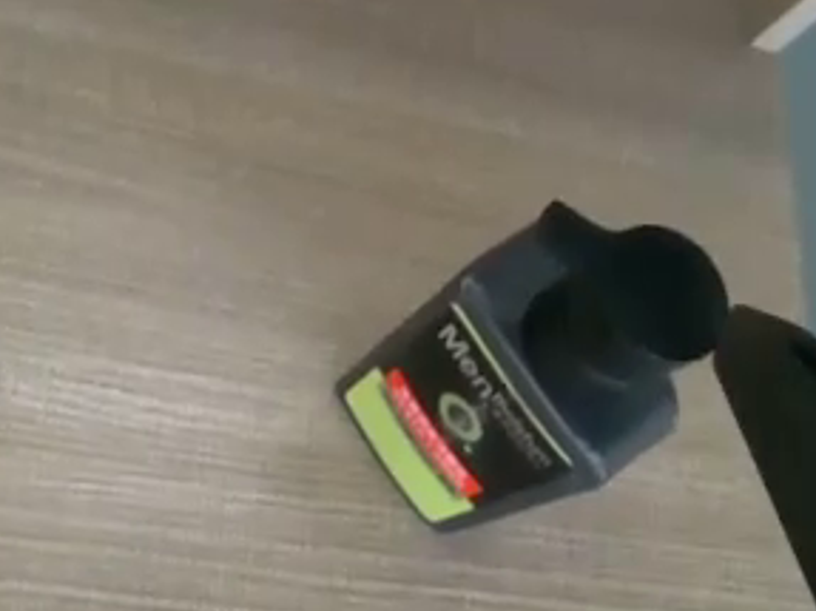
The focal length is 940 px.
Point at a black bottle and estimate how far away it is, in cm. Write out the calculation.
Position in the image: (510, 396)
Endpoints: (472, 266), (624, 465)
Size in the image = sqrt((624 - 472)^2 + (465 - 266)^2) = 250 px
Actual size ≈ 6.2 cm
Depth = focal length * actual size / size in the image = 940 * 6.2 / 250 = 23.3 cm
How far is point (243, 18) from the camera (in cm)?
35.5
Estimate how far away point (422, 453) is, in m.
0.29
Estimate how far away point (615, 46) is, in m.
0.41
